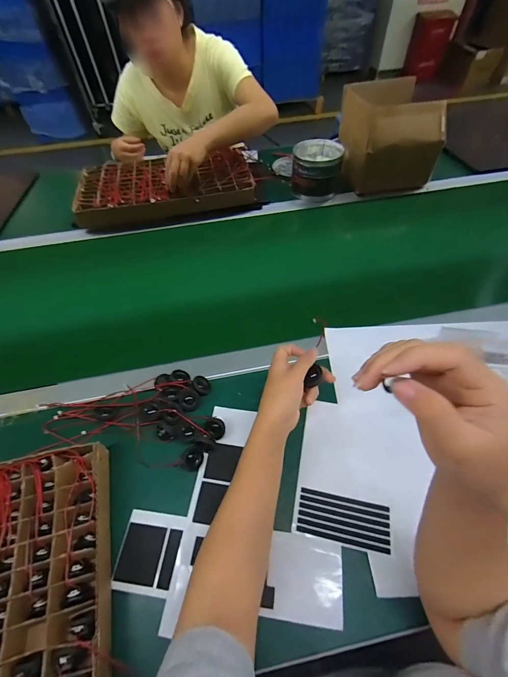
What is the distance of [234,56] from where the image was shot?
2.775 feet

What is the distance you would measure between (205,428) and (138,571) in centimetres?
18.1

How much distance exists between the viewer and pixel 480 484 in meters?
0.184

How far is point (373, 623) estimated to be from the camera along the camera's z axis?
33.5 centimetres

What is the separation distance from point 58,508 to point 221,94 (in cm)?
107.3

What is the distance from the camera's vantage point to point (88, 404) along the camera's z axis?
48.1 centimetres

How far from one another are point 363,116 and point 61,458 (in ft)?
2.889

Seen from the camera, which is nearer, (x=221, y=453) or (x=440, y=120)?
(x=221, y=453)

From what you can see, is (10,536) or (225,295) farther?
(225,295)

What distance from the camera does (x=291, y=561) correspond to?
37.3 cm

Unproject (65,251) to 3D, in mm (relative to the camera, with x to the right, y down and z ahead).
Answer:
(-721, -332, 1189)

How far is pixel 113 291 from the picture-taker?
142.2cm

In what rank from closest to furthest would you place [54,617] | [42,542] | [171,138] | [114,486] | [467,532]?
[467,532] < [54,617] < [42,542] < [114,486] < [171,138]

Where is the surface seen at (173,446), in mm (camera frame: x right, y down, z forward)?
(-116, 155, 449)

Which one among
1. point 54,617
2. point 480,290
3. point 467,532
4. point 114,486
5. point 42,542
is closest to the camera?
point 467,532

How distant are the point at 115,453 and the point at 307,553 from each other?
0.956 ft

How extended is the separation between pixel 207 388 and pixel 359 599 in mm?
323

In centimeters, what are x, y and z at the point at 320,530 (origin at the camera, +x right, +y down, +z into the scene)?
(8.3, 24.1, 39.0)

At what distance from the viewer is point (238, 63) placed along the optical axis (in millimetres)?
849

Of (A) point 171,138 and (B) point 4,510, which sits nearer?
(B) point 4,510

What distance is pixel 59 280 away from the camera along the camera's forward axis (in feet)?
4.001

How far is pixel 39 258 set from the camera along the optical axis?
115.0 centimetres

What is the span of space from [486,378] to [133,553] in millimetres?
423
